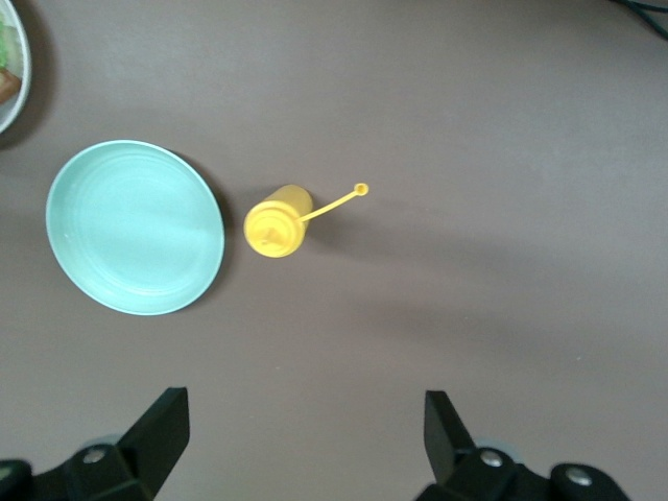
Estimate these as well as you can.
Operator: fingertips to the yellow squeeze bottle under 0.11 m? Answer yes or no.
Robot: no
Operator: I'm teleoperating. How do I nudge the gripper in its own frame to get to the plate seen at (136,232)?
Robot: left: 0.219 m / up: 0.047 m / forward: 0.313 m
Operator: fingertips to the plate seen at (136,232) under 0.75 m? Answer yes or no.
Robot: yes
